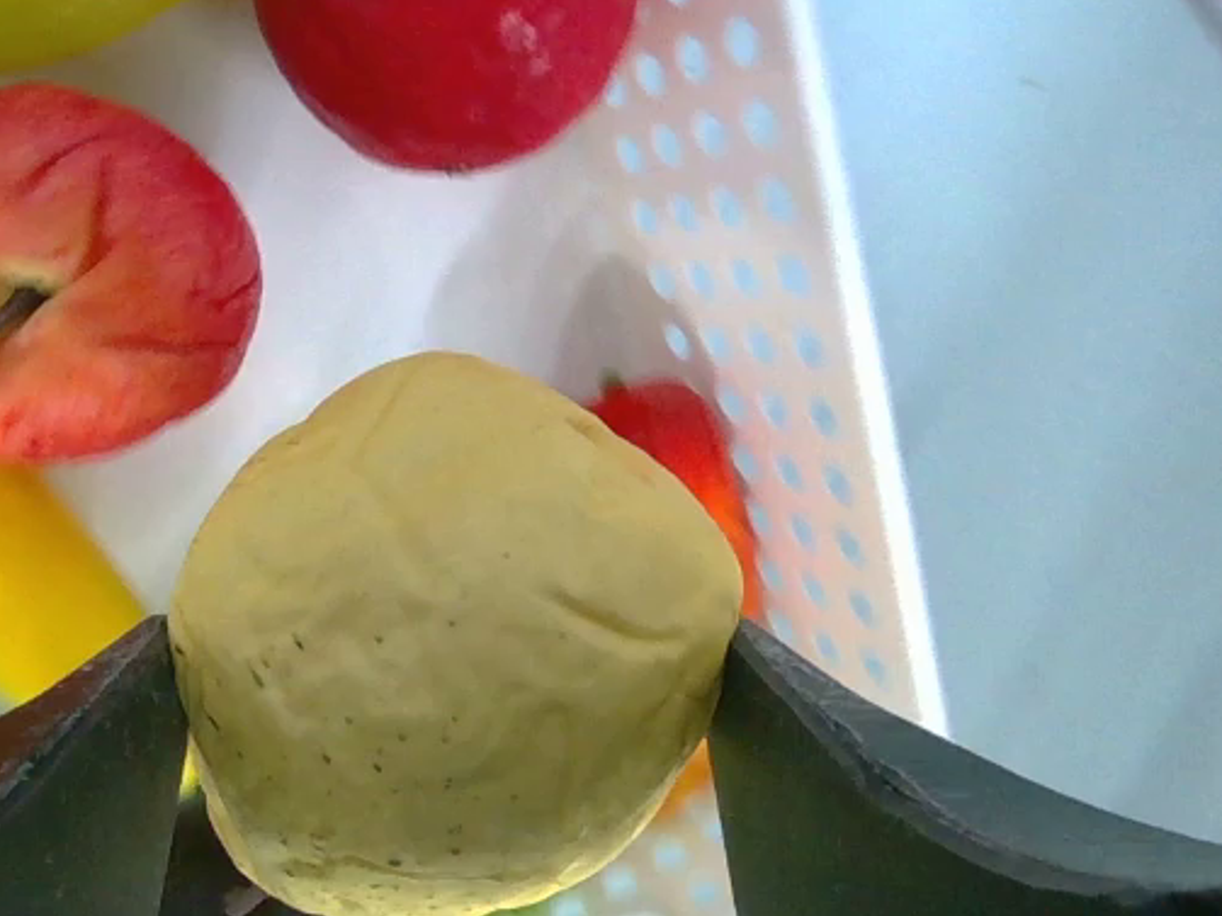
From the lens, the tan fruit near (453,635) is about 11.1 cm away.
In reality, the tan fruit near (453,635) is 6.5 cm wide.
